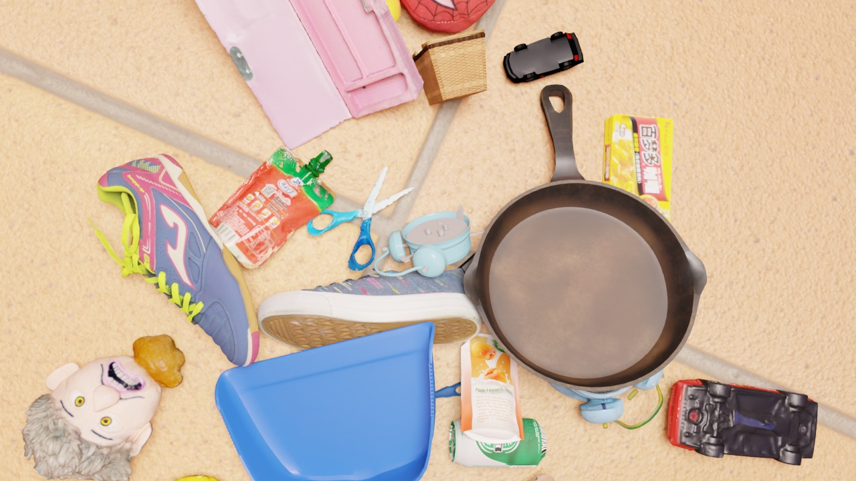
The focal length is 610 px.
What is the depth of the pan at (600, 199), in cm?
67.3
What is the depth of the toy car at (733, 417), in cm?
70.6
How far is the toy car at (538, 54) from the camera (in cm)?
71.6
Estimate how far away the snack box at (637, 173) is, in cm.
72.4
